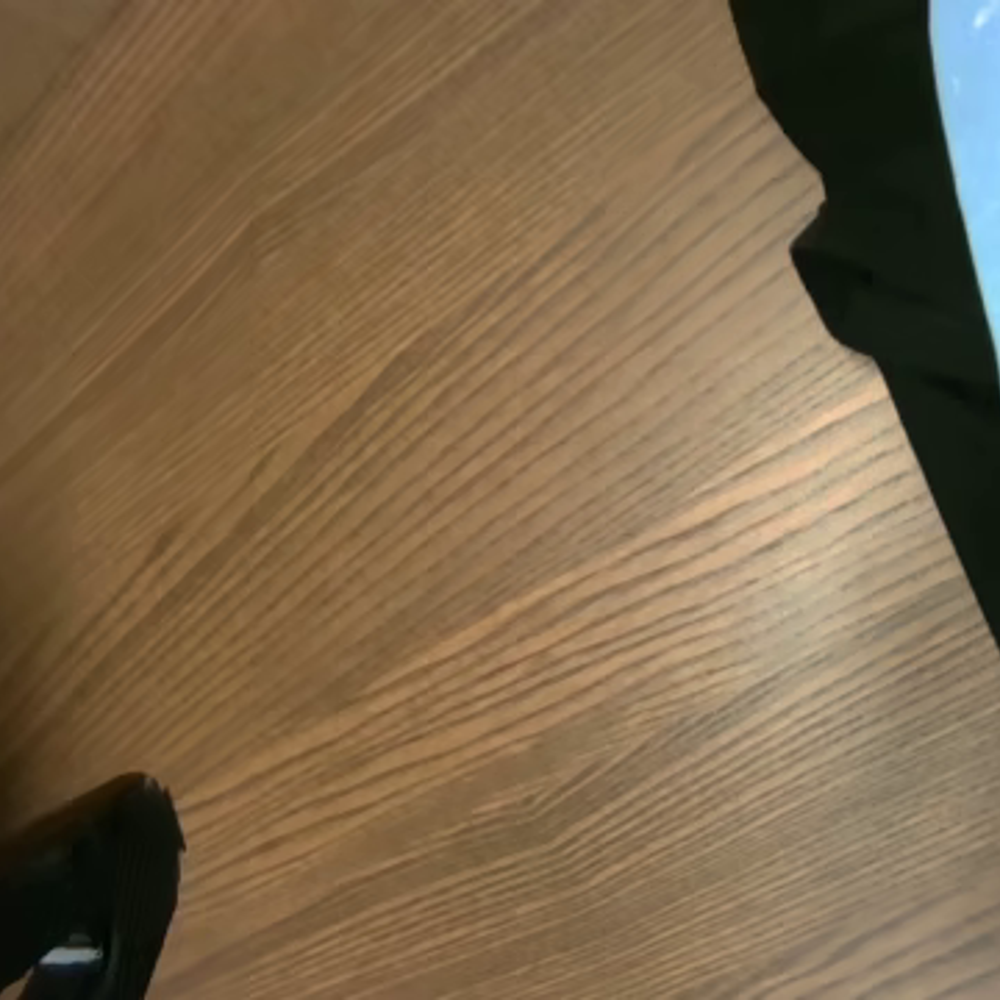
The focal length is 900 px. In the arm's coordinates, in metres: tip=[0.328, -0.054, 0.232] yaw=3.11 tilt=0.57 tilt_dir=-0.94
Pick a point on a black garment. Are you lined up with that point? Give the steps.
Black garment: at (837, 54)
Going straight down, the gripper lands at: (849, 602)
Offset right in the picture ≈ -0.002 m
Offset up in the picture ≈ 0.190 m
Picture right, in the arm's axes = (cos(yaw), sin(yaw)) = (cos(3.11), sin(3.11)) = (-1.000, 0.032)
Picture up, in the arm's axes = (-sin(yaw), cos(yaw)) = (-0.032, -1.000)
Move = offset right × picture right + offset up × picture up = -0.002 × (-1.000, 0.032) + 0.190 × (-0.032, -1.000) = (-0.004, -0.190) m
Target = tip + move = (0.328, -0.054) + (-0.004, -0.190) = (0.324, -0.244) m
Length of the move = √((-0.004)² + (-0.190)²) = 0.190 m
Lined up (within 0.02 m)? 0.190 ≥ 0.02, so no
